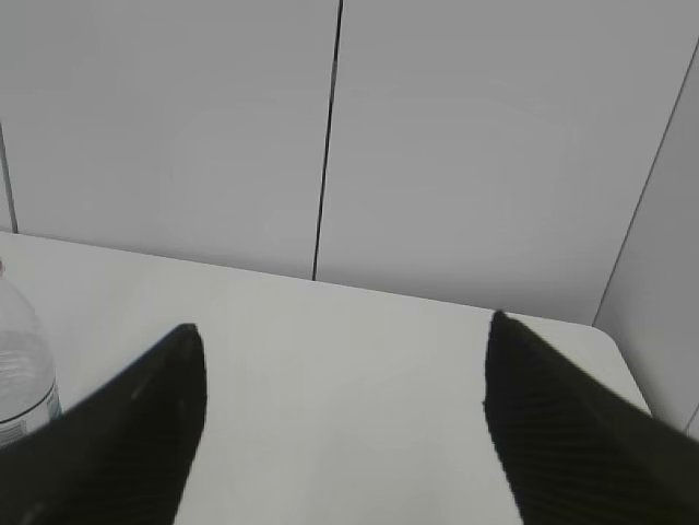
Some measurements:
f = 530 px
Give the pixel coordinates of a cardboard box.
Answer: I don't see the cardboard box anywhere in the frame.
Point (7, 56) from the bottle at (22, 373), distance? Tell me briefly.
Answer: Approximately 45.0 centimeters.
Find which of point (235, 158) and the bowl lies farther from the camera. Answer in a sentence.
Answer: This image doesn't seem to have a bowl in it.
What's the range from the camera to point (274, 210)? Tell me briefly.
Answer: 67.4 centimeters.
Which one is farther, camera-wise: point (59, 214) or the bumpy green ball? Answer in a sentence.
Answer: I can't tell, because I don't see any bumpy green ball.
